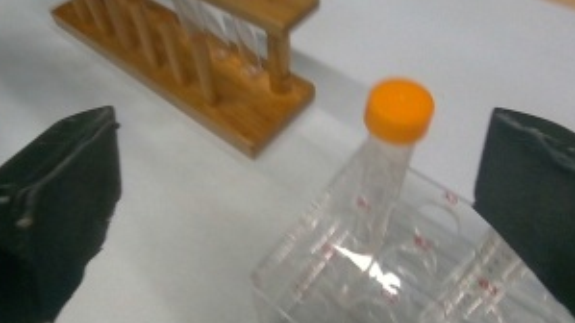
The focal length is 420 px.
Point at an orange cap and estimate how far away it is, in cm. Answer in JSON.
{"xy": [399, 114], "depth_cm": 13.1}
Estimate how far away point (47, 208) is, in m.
0.060
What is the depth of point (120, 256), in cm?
22.9
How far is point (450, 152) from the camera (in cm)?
26.2
